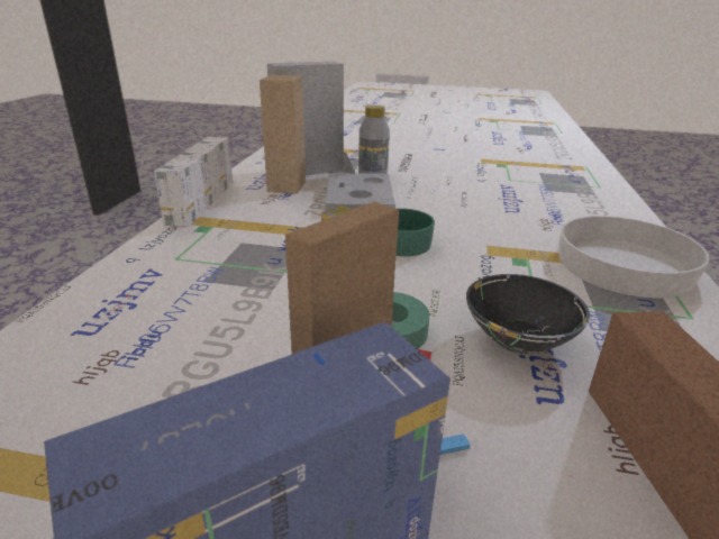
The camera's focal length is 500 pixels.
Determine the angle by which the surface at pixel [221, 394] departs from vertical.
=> About 90 degrees.
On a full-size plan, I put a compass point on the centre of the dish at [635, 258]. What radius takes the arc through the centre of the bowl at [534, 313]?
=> About 8.0in.
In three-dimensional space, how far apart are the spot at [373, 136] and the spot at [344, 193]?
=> About 4.9in.
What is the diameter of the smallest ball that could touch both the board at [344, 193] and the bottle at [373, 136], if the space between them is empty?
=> About 0.6in.
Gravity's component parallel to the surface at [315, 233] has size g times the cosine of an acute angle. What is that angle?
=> About 90 degrees.
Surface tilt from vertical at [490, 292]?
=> About 34 degrees.
